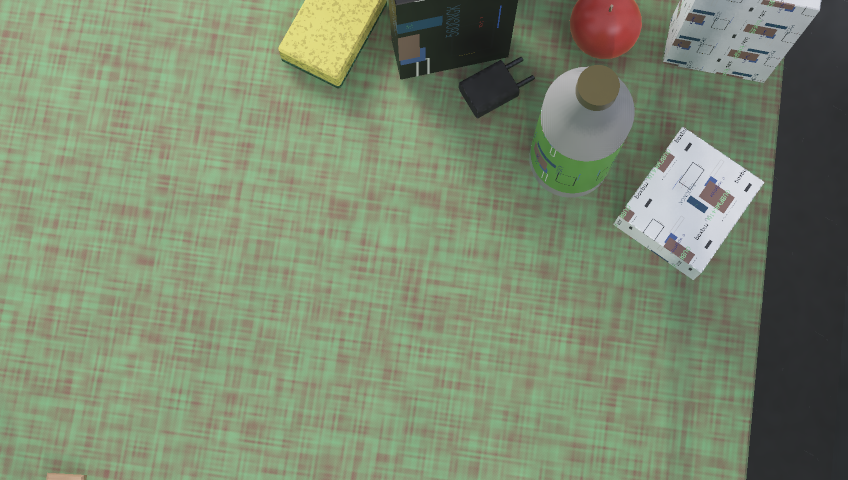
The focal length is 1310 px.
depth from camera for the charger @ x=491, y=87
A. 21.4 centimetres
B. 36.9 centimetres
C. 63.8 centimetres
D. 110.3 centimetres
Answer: D. 110.3 centimetres
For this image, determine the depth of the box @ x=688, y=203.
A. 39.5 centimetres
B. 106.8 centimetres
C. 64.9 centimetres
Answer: B. 106.8 centimetres
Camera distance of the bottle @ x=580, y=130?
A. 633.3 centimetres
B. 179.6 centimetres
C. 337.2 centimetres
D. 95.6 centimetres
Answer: D. 95.6 centimetres
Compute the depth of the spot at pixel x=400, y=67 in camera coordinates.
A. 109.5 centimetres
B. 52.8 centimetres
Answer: A. 109.5 centimetres
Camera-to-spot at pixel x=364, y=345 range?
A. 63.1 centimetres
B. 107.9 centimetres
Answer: B. 107.9 centimetres
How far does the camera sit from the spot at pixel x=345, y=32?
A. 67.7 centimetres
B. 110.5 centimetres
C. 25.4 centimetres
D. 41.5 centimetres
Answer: B. 110.5 centimetres
